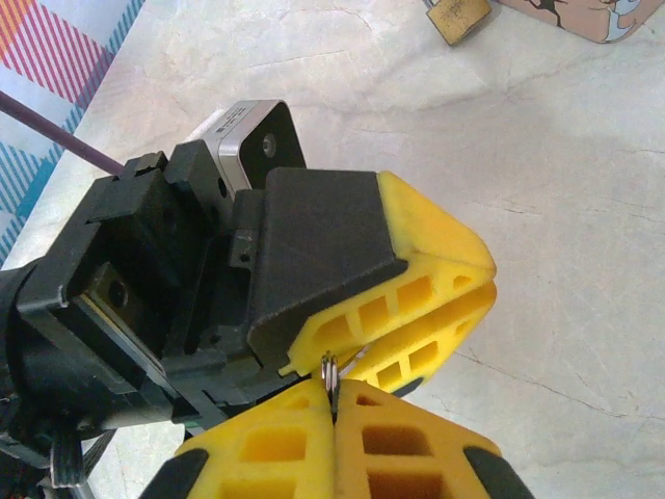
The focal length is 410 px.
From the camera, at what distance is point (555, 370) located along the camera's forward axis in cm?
18.6

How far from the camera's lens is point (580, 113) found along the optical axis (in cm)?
20.9

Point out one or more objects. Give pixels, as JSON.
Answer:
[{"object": "silver key ring", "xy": [330, 366]}]

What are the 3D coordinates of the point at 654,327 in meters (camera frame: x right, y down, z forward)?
(0.139, 0.033, 0.172)

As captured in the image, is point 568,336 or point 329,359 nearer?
point 329,359

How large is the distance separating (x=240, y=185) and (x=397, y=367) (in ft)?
0.296

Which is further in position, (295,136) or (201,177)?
(295,136)

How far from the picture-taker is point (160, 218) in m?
0.098

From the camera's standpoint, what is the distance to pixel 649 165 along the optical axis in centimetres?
18.8

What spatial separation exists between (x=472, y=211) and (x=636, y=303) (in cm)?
8.6

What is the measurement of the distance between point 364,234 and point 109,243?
57mm

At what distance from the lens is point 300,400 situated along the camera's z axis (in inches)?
3.19

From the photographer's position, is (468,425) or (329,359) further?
(468,425)

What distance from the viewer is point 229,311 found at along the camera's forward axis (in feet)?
0.340

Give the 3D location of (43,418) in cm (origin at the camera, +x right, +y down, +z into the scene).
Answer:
(-7.8, 4.6, 11.1)

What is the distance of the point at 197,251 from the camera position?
11.4 cm

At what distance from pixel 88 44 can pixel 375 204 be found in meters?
0.602

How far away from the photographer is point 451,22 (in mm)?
244
